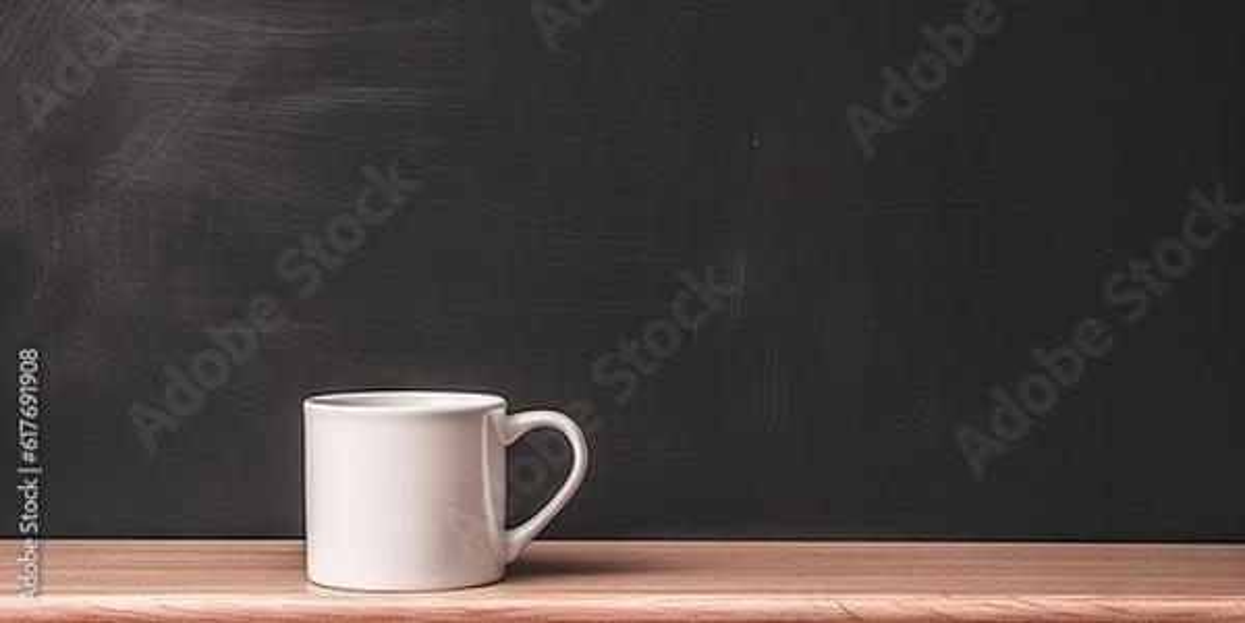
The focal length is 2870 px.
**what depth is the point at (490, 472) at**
120 cm

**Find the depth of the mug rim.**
125 cm

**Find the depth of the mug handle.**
121 cm

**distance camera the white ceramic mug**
118 cm

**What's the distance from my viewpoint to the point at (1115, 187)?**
132 cm

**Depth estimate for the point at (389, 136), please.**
131 cm

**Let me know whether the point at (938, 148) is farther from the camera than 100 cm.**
yes

